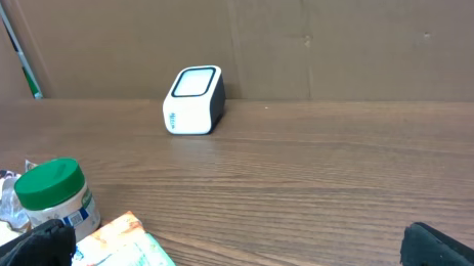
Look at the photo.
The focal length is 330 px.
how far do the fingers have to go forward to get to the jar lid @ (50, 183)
0.210m

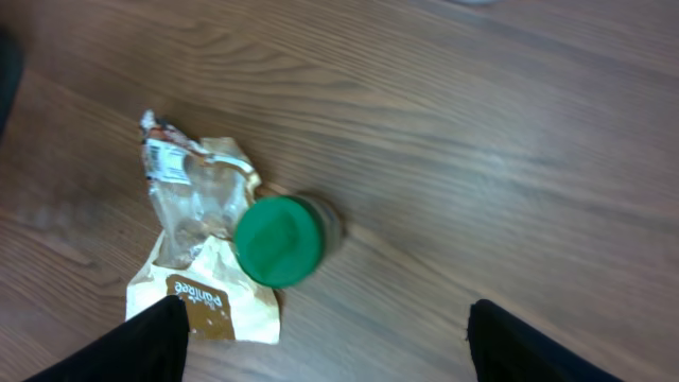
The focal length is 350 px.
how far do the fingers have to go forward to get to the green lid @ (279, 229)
0.137m

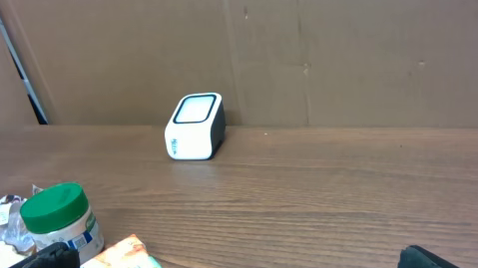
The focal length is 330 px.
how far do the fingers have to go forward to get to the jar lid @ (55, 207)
0.211m

